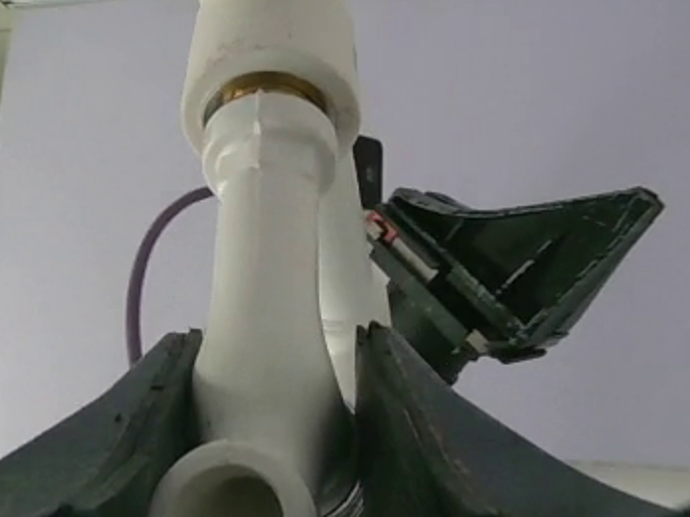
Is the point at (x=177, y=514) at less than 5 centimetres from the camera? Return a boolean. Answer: false
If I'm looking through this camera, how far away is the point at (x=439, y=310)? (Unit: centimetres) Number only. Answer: 37.7
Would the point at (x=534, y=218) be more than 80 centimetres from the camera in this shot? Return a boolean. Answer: false
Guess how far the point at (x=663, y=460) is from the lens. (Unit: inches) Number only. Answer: 28.9
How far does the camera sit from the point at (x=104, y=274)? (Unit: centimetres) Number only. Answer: 85.3
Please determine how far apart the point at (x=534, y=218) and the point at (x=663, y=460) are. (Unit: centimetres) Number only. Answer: 46.4
